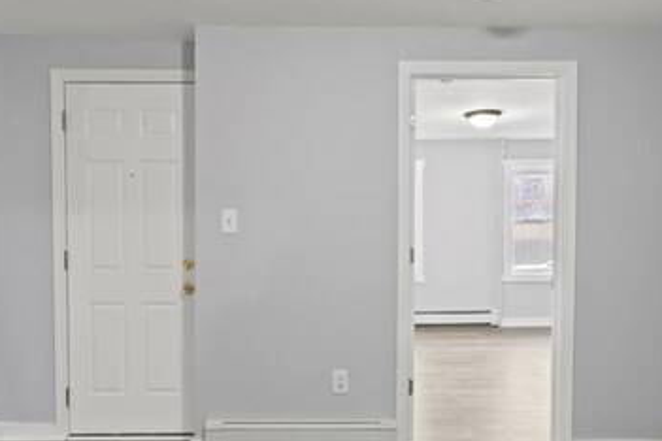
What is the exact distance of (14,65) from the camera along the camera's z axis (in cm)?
395

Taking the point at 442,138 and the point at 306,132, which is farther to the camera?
the point at 442,138

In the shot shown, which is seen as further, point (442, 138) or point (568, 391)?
point (442, 138)

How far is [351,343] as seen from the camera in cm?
371

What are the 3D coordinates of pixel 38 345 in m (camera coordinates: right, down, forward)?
(-1.63, 0.70, 3.94)

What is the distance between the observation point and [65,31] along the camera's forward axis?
3849mm

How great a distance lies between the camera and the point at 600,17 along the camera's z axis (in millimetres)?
3612

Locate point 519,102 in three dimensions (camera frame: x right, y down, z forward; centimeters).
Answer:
(170, -105, 659)

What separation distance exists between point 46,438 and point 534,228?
6516 mm

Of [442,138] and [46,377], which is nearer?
[46,377]

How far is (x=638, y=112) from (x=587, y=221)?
2.03 feet

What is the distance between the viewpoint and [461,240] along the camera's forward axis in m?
8.83

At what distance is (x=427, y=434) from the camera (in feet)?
13.5

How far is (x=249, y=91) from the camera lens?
3.73 metres

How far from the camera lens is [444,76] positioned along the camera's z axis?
12.5ft

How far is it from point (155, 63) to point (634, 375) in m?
3.08

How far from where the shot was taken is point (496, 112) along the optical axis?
689 centimetres

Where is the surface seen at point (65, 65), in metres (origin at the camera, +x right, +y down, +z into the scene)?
(-1.46, -0.85, 3.98)

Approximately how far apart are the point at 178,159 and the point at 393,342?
5.10 ft

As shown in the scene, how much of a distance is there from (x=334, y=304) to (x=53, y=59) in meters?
2.04

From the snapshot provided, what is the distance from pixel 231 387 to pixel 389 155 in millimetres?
1461
